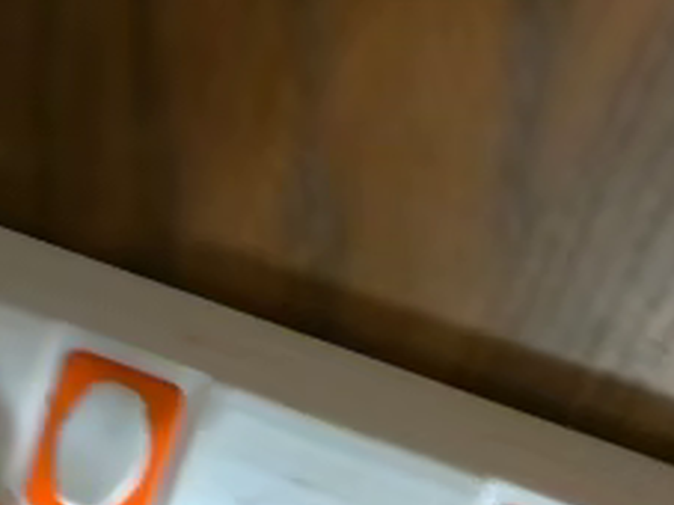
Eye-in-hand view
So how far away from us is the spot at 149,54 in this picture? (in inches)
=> 4.4 in
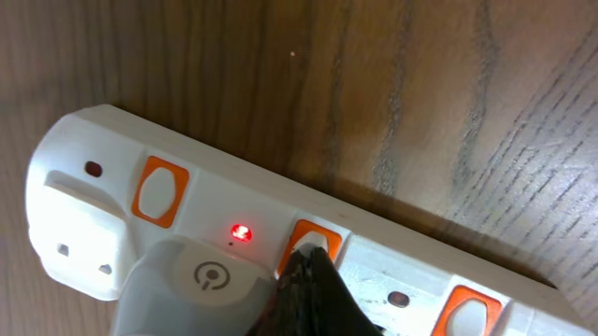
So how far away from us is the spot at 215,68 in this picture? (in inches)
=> 3.9 in
